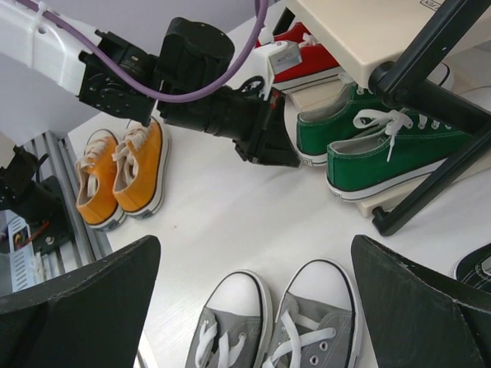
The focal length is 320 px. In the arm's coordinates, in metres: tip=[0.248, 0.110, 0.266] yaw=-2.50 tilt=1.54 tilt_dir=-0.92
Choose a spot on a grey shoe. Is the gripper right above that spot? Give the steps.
Grey shoe: pixel (316, 337)
Where the gripper would land: (306, 346)
Offset right in the image ≈ 0.010 m
Offset up in the image ≈ 0.008 m
Image right, in the arm's axes = (cos(yaw), sin(yaw)) = (cos(-2.50), sin(-2.50)) = (-0.801, -0.598)
Image up, in the arm's axes = (-sin(yaw), cos(yaw)) = (0.598, -0.801)
Move = offset right * image right + offset up * image up = 0.010 * (-0.801, -0.598) + 0.008 * (0.598, -0.801) = (-0.003, -0.012) m
Target = tip + move = (0.248, 0.110) + (-0.003, -0.012) = (0.245, 0.098) m
Distance to move = sqrt((-0.003)^2 + (-0.012)^2) = 0.012 m
Lined up (within 0.02 m)? 0.012 < 0.02, so yes
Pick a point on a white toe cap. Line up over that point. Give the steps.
White toe cap: pixel (320, 281)
Where the gripper would land: (306, 346)
Offset right in the image ≈ 0.019 m
Offset up in the image ≈ 0.069 m
Image right, in the arm's axes = (cos(yaw), sin(yaw)) = (cos(-2.50), sin(-2.50)) = (-0.801, -0.598)
Image up, in the arm's axes = (-sin(yaw), cos(yaw)) = (0.598, -0.801)
Move = offset right * image right + offset up * image up = 0.019 * (-0.801, -0.598) + 0.069 * (0.598, -0.801) = (0.026, -0.067) m
Target = tip + move = (0.248, 0.110) + (0.026, -0.067) = (0.274, 0.043) m
Distance to move = sqrt(0.026^2 + (-0.067)^2) = 0.072 m
Lined up before moving (within 0.02 m)? 0.072 >= 0.02, so no
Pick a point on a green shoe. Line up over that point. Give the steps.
Green shoe: pixel (399, 151)
Where the gripper would land: (306, 346)
Offset right in the image ≈ 0.129 m
Offset up in the image ≈ 0.197 m
Image right, in the arm's axes = (cos(yaw), sin(yaw)) = (cos(-2.50), sin(-2.50)) = (-0.801, -0.598)
Image up, in the arm's axes = (-sin(yaw), cos(yaw)) = (0.598, -0.801)
Move = offset right * image right + offset up * image up = 0.129 * (-0.801, -0.598) + 0.197 * (0.598, -0.801) = (0.014, -0.235) m
Target = tip + move = (0.248, 0.110) + (0.014, -0.235) = (0.262, -0.125) m
Distance to move = sqrt(0.014^2 + (-0.235)^2) = 0.235 m
Lined up before moving (within 0.02 m)? 0.235 >= 0.02, so no
